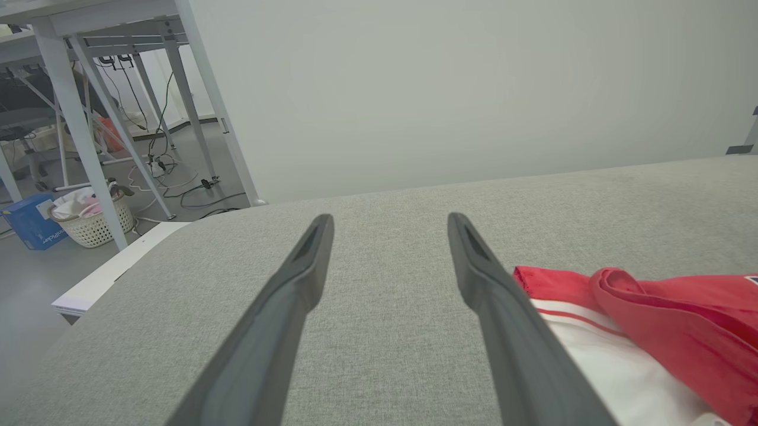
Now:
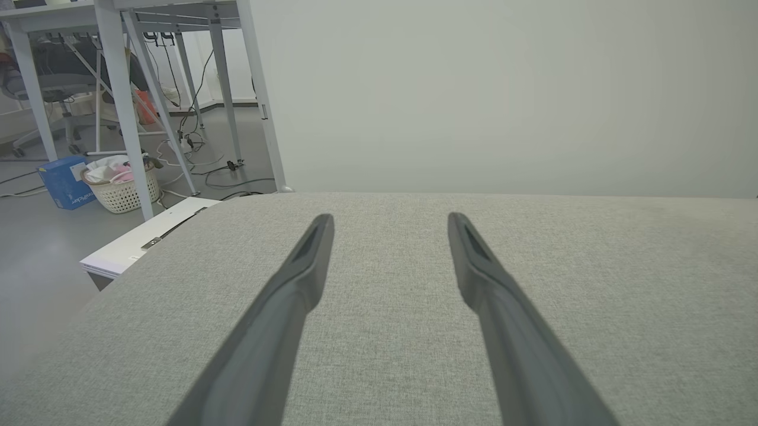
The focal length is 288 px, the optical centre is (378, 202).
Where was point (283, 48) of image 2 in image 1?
[234, 57]
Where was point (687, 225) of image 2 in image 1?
[656, 192]
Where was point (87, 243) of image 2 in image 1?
[62, 282]
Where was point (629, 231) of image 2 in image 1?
[599, 205]
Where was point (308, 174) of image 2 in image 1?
[279, 184]
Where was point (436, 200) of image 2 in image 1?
[405, 197]
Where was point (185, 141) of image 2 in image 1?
[156, 164]
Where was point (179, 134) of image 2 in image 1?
[149, 158]
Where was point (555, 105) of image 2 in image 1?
[517, 86]
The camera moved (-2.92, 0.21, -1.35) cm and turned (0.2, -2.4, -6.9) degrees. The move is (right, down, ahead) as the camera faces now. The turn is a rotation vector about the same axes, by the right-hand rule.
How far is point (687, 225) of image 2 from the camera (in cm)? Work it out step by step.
In image 1: (656, 192)
Lens distortion: too large to triangulate
Depth by eye ≈ 35.6 cm
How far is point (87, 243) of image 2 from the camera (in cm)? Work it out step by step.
In image 1: (62, 282)
Lens distortion: too large to triangulate
Depth by eye ≈ 108.7 cm
